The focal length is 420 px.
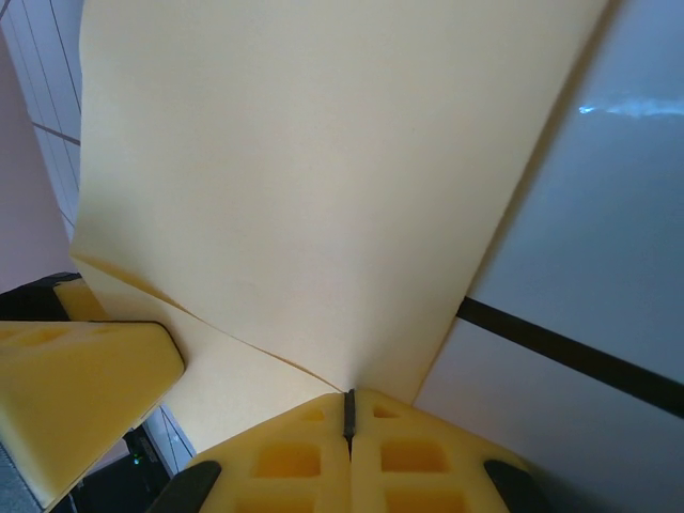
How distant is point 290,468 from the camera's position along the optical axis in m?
0.07

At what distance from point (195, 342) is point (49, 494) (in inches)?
2.05

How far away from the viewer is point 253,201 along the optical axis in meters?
0.10

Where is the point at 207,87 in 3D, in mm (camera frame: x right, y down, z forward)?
(-32, -42, 101)

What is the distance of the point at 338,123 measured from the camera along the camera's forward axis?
0.07m

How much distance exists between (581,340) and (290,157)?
0.203 ft

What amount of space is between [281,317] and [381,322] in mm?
32

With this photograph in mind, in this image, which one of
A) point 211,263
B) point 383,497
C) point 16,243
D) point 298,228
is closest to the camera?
point 383,497

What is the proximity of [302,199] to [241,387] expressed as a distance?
69 millimetres

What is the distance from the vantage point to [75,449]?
0.324ft

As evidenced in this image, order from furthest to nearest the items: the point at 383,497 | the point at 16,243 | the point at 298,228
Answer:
1. the point at 16,243
2. the point at 298,228
3. the point at 383,497

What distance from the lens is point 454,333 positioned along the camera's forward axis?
0.223ft

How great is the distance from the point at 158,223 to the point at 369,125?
0.09 meters

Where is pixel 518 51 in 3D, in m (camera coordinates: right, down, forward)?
(0.021, -0.025, 0.049)

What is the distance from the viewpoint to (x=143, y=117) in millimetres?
120

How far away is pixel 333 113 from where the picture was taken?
0.245ft

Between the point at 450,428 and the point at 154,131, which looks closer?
the point at 450,428

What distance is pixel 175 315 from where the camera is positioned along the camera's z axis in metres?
0.14

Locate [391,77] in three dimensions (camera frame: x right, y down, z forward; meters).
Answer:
(0.008, -0.028, 0.064)

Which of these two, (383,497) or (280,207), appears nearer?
(383,497)

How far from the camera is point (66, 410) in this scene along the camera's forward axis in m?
0.10

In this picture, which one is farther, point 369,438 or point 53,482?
point 53,482

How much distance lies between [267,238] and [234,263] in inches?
0.65
